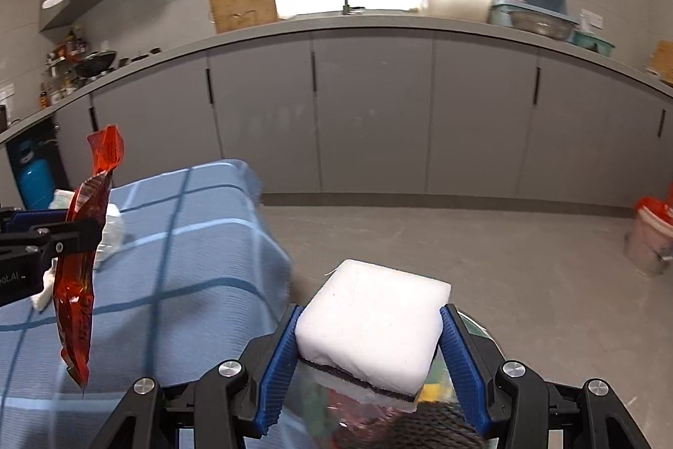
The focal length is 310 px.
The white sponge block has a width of 5.0 centimeters.
